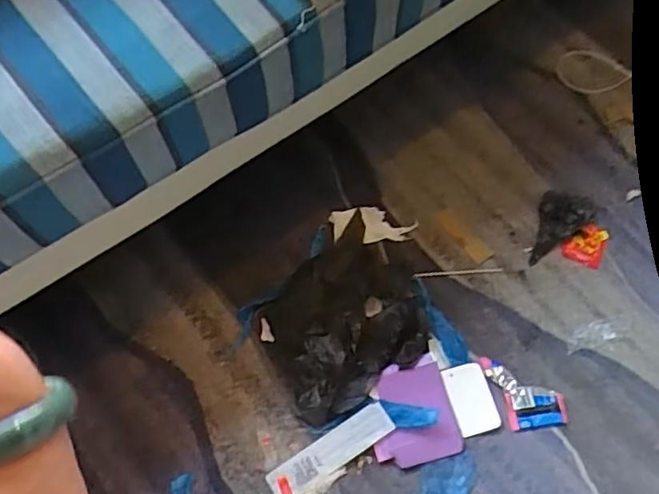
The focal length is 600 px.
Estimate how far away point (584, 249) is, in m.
1.006
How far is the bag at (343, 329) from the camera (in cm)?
92.4
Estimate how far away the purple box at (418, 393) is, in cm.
87.4
